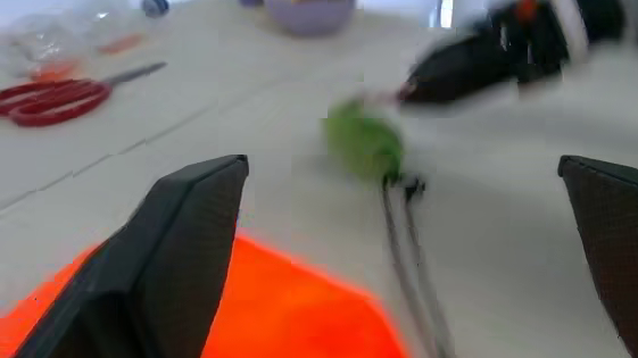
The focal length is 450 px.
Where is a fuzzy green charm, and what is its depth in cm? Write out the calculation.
Position in the image: (362, 139)
Edges: (327, 116), (399, 168)
Size in pixels = sqrt((399 - 327)**2 + (168 - 116)**2) = 89 px
Physical size ~ 6.1 cm
Depth = focal length * physical size / size in pixels = 450 * 6.1 / 89 = 30.8 cm
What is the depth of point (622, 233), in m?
0.080
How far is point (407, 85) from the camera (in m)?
0.289
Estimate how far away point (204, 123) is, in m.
0.379
